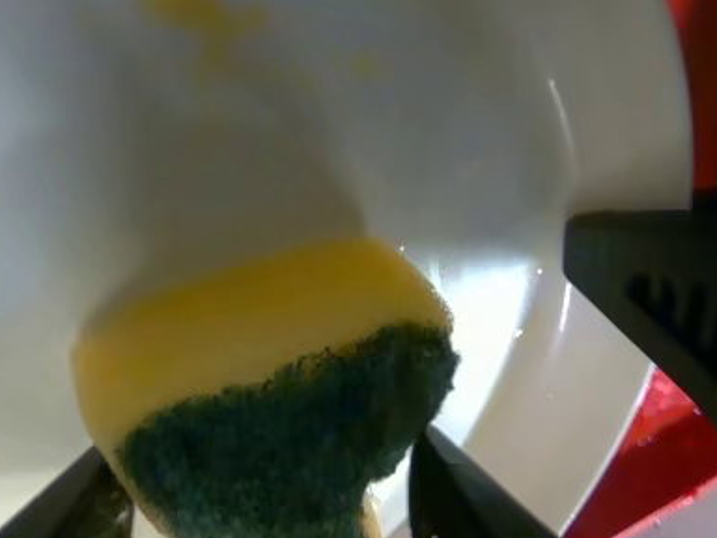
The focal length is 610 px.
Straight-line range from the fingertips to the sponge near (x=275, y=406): 2.7 centimetres.
